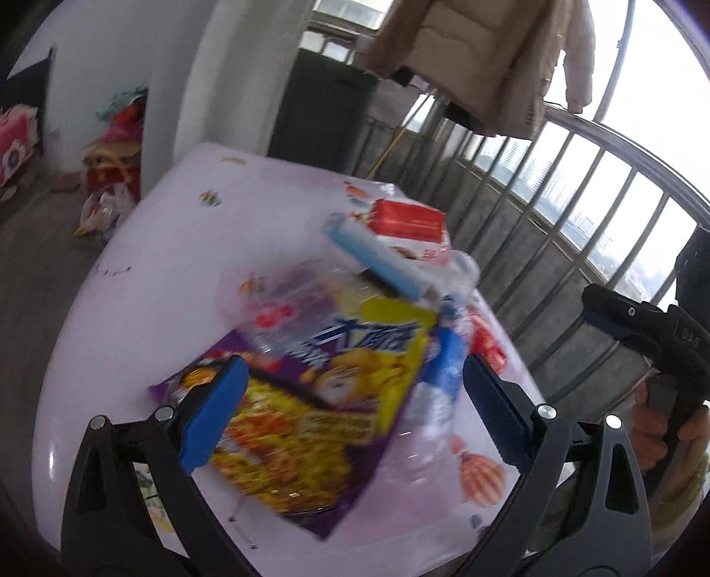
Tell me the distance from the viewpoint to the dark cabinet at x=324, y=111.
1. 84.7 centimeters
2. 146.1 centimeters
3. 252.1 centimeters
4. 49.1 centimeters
1.
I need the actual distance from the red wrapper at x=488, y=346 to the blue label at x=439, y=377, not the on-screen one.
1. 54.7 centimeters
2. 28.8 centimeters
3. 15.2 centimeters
3.
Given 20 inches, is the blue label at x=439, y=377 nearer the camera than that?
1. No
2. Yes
2.
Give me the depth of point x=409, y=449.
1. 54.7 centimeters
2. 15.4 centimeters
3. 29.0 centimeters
2.
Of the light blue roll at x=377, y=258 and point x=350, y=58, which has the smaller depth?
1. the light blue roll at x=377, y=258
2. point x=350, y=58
1.
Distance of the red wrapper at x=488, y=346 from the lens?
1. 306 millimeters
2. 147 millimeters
1.
